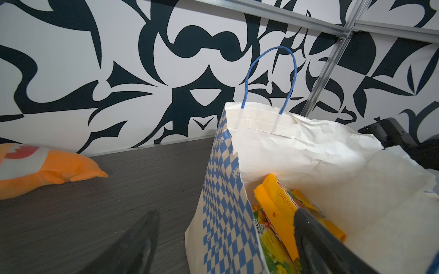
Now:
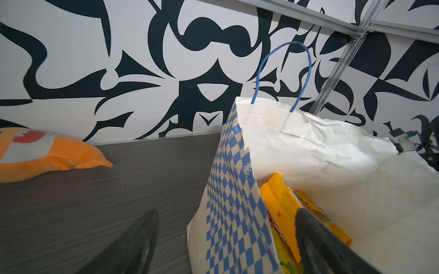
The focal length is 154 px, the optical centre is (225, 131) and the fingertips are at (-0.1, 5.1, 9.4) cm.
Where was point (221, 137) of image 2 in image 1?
[213, 142]
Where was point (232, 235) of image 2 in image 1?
[227, 238]
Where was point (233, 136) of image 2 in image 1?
[223, 142]
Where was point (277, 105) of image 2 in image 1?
[266, 108]
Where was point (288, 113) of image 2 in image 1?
[278, 115]
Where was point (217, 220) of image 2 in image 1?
[213, 224]
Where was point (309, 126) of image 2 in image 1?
[298, 127]
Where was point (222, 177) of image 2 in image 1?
[215, 181]
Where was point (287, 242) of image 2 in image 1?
[283, 242]
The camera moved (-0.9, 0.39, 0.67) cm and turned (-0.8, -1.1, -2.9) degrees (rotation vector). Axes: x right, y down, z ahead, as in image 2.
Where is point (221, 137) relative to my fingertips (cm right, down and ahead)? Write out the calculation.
Match in image 1: (213, 142)
Lens distortion: small
With the camera's turn undone = (213, 142) rotated by (0.8, 1.1, 2.9) degrees = (215, 139)
Shift in x = 215 - 221 = -6 px, too small to triangulate
Estimated depth ≈ 20.1 cm
Right of the camera = (x - centre x) · depth / focal length = (221 - 225) · 20.1 / 154 = -0.5 cm
Down from the camera = (y - centre y) · depth / focal length = (137 - 131) · 20.1 / 154 = 0.8 cm
Offset = (right, down, depth) - fingertips = (-0.5, 0.8, 20.1) - (-0.1, 5.1, 9.4) = (-0.4, -4.3, 10.7) cm
Between the fingers? no
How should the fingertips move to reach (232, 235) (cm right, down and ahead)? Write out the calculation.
Match in image 1: (227, 238)
Lens distortion: small
With the camera's turn undone = (227, 238) rotated by (0.8, 1.1, 2.9) degrees = (225, 235)
Shift in x = 225 - 232 = -7 px, too small to triangulate
Estimated depth ≈ 14.6 cm
Right of the camera ≈ 0.7 cm
Down from the camera ≈ 9.3 cm
Offset = (right, down, depth) - fingertips = (0.7, 9.3, 14.6) - (-0.1, 5.1, 9.4) = (0.8, 4.2, 5.2) cm
Between the fingers? no
